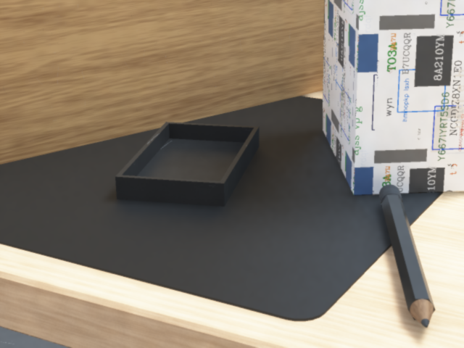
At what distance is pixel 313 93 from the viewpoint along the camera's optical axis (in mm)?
663

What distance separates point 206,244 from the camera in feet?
1.41

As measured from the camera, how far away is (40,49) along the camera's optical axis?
20.85 inches

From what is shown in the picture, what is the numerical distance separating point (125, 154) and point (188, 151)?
3.7cm

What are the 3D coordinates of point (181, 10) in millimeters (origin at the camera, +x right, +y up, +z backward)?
(-31, 100, -578)

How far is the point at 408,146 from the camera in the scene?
0.47 metres

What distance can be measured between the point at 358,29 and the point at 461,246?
113mm

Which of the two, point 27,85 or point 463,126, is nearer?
point 463,126

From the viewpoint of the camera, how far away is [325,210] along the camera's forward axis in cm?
46.4

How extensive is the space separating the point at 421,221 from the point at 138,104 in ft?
0.67

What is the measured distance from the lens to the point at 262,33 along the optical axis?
620mm

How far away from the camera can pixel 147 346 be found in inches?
14.93

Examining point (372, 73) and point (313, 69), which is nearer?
point (372, 73)

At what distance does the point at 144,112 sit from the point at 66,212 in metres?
0.13

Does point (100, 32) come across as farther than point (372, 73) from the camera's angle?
Yes

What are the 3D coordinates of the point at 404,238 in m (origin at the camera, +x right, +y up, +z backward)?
(0.074, -0.028, -0.408)

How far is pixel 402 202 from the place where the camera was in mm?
454
